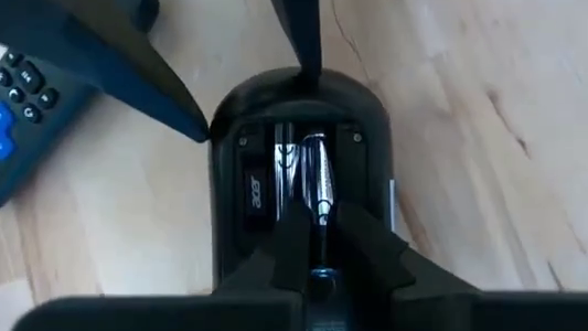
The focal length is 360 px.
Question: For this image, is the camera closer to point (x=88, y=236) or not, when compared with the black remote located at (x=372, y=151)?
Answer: no

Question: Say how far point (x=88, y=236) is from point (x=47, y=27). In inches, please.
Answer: 4.7 inches

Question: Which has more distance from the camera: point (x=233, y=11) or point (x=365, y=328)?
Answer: point (x=233, y=11)

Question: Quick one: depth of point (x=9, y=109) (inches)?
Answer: 5.8 inches

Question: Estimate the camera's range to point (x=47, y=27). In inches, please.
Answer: 2.8 inches

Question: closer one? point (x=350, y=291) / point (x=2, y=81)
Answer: point (x=350, y=291)

